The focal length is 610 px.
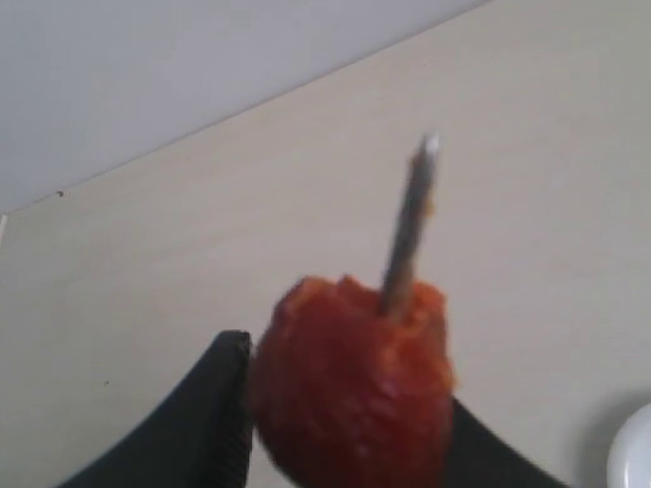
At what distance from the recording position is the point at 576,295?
27.0 centimetres

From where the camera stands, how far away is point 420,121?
35.0cm

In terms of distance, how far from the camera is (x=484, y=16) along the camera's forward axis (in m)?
0.34

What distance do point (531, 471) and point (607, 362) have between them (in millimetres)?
201

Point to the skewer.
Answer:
(410,216)

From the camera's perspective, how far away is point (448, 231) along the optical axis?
12.54 inches

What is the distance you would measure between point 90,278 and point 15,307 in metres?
0.13

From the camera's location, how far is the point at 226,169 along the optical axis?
0.46 meters

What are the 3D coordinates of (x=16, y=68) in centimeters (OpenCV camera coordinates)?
(-21.5, -12.3, 42.0)

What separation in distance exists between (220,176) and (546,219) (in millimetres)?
254

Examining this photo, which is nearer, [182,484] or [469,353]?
[182,484]

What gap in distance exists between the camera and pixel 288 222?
1.305 ft

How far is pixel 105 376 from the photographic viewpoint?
0.48m

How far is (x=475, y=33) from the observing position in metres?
0.34

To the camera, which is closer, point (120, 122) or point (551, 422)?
point (551, 422)

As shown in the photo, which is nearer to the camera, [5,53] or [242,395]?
[242,395]

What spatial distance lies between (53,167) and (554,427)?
49.6cm

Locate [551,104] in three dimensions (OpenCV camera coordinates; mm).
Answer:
(110, -68, 302)
